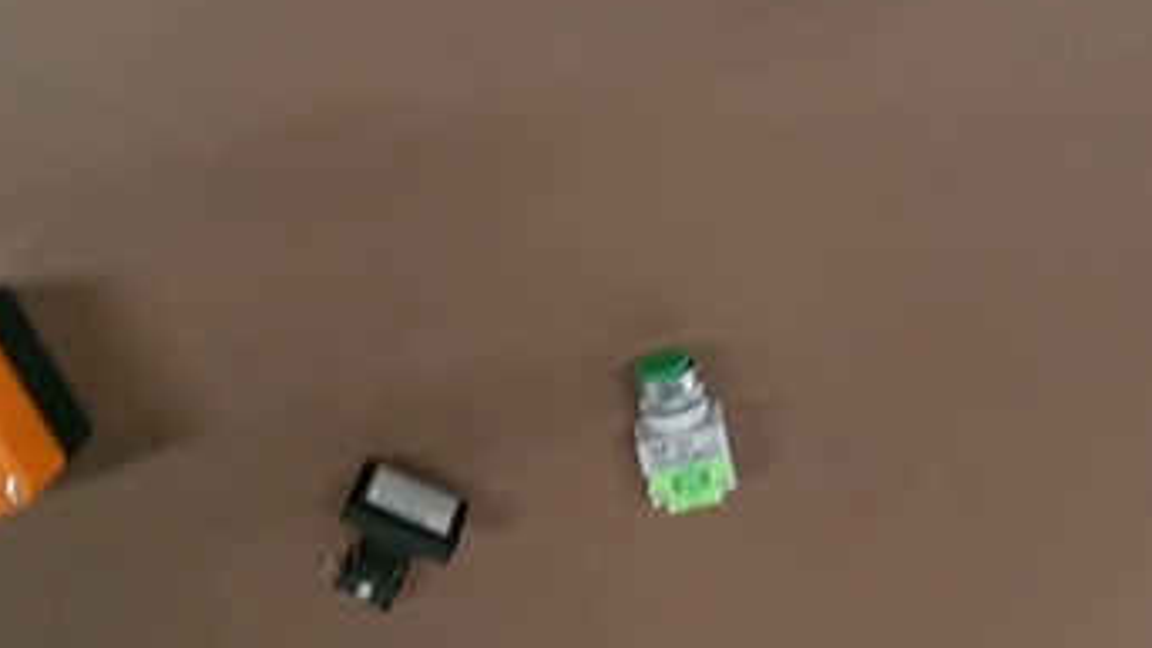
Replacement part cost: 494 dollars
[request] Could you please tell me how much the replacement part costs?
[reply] The replacement part costs 494 dollars.
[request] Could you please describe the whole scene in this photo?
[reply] A few small objects lie spread out on a plain brown surface. Near the middle right is what looks like a push-button switch with a green cap, and to its lower left is a black component with a grey rectangular face. Part of an orange and black object shows at the left edge.
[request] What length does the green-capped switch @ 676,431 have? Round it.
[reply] 7 centimetres.
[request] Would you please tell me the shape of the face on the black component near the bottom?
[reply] Its face is rectangular.
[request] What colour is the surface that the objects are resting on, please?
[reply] Brown
